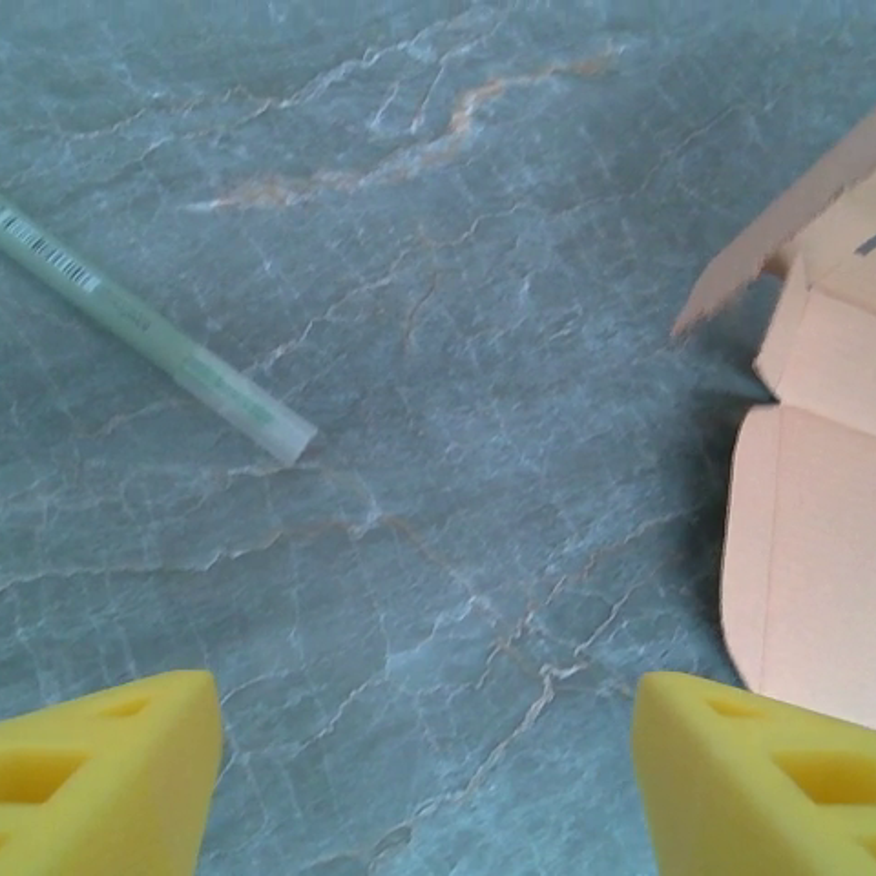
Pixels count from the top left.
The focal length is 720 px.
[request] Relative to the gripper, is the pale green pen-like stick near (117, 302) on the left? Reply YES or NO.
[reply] YES
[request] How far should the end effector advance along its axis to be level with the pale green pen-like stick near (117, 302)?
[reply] 114 mm
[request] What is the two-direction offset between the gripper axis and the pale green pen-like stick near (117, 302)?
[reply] left by 81 mm and up by 23 mm
